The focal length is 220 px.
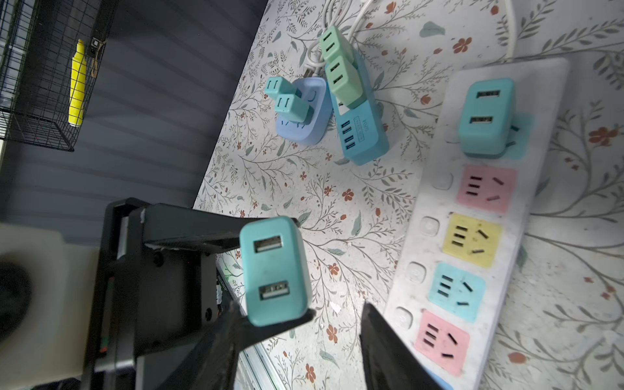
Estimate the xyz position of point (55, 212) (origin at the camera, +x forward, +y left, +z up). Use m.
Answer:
(0.496, 0.556, -0.048)

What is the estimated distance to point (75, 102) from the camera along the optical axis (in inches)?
13.54

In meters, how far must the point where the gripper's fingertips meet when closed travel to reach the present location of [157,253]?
0.08

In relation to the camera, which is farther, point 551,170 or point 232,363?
point 551,170

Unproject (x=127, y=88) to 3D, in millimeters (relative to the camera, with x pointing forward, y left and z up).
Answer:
(491, 389, 214)

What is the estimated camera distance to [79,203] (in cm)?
51.5

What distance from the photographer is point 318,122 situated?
1.092ft

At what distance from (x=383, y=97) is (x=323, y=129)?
96mm

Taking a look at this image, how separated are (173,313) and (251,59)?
58.9 cm

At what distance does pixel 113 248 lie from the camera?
115 mm

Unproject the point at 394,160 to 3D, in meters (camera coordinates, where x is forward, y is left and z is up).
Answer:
(0.267, -0.115, 0.034)

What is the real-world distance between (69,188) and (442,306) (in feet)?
2.37

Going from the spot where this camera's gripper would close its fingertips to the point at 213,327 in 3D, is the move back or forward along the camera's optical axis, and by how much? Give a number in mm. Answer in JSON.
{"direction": "back", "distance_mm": 19}

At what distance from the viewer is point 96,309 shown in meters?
0.10

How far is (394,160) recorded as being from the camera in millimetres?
268

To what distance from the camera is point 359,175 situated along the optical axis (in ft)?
0.97

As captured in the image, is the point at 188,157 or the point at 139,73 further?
the point at 188,157

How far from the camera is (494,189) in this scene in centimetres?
17.7

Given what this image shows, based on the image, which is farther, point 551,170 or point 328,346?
point 328,346

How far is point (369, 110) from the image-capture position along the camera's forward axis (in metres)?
0.27

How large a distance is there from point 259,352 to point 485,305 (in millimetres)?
330

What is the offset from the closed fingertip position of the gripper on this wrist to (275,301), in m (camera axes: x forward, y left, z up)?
(-0.007, 0.009, 0.009)

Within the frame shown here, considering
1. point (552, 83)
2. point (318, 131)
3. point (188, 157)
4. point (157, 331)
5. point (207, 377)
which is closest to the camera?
point (207, 377)

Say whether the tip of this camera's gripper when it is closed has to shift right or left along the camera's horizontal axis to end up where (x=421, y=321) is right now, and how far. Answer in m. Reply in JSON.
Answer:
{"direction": "right", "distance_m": 0.109}

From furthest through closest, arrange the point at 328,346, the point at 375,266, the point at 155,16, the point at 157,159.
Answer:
the point at 157,159
the point at 155,16
the point at 328,346
the point at 375,266

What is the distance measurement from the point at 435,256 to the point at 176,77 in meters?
0.63

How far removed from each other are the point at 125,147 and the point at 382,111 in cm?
58.4
